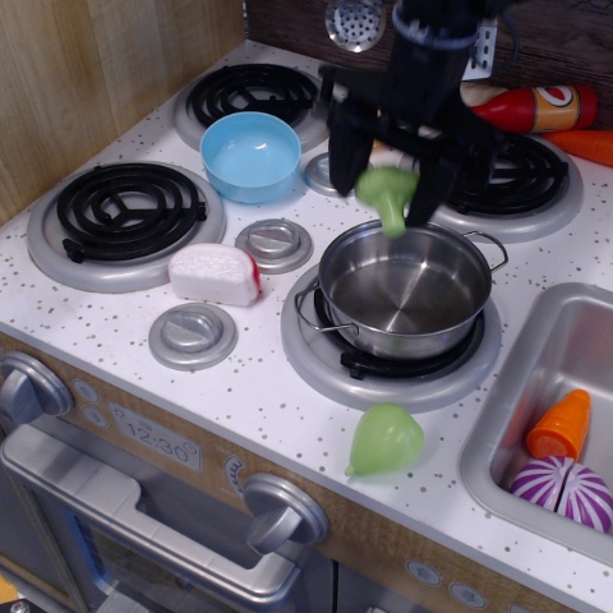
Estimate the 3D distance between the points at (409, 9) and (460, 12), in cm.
2.5
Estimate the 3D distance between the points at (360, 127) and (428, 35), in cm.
6.8
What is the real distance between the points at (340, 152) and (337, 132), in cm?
1.2
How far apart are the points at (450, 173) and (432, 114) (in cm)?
3.1
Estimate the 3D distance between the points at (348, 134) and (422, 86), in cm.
5.0
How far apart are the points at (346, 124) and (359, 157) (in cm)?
3.3
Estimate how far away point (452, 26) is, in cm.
33.6
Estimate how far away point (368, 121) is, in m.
0.399
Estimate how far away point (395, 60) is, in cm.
36.1
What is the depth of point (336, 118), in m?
0.394
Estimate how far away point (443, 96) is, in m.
0.373
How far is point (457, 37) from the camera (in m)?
0.343
